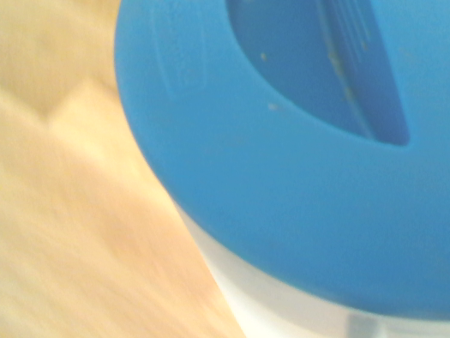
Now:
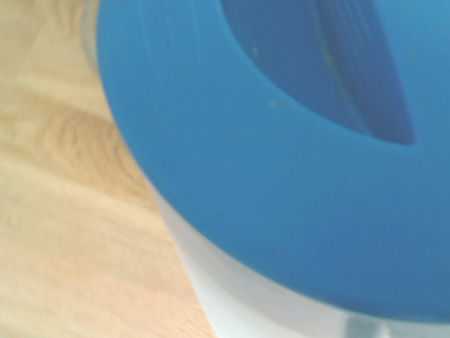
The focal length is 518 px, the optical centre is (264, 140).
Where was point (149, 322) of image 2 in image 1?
out of view
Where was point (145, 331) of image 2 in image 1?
out of view
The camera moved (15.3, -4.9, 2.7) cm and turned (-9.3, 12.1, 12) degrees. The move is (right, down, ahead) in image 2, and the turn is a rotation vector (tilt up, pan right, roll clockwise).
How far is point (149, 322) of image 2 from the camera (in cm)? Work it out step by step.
In image 1: out of view, so can't triangulate
Depth ≈ 37.4 cm
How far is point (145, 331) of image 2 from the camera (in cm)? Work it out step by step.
In image 1: out of view, so can't triangulate
Depth ≈ 37.2 cm
